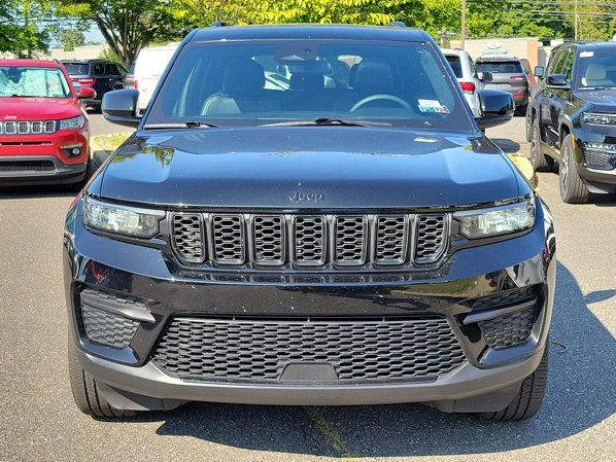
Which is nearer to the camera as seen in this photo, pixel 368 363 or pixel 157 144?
pixel 368 363

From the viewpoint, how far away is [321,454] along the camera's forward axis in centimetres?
394

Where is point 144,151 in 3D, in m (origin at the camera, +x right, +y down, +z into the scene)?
(-0.71, -0.35, 4.21)

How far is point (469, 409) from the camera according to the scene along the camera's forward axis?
12.9 ft

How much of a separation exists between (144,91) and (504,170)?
17.0 m

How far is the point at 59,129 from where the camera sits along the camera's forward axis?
1134 cm

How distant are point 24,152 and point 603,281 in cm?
689

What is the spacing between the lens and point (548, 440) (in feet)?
13.4

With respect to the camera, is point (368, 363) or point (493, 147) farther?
point (493, 147)

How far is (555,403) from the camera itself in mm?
4512

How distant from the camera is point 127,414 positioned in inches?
165

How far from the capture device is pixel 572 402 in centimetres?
453

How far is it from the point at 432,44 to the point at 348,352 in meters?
2.48

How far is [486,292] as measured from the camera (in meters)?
3.61

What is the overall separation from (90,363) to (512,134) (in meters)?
18.4

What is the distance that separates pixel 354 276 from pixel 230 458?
3.18 feet

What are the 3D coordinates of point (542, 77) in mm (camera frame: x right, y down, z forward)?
(3285, -2151, 13552)

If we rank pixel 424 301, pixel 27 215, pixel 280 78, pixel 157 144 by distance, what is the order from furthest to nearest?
pixel 27 215, pixel 280 78, pixel 157 144, pixel 424 301

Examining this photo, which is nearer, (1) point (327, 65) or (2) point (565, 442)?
(2) point (565, 442)

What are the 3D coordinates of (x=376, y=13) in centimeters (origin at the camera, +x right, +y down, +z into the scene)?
(145, -460, 2045)

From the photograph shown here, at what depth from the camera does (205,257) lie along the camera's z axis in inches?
141

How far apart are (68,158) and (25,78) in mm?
1779

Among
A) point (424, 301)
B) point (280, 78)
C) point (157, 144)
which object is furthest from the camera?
point (280, 78)
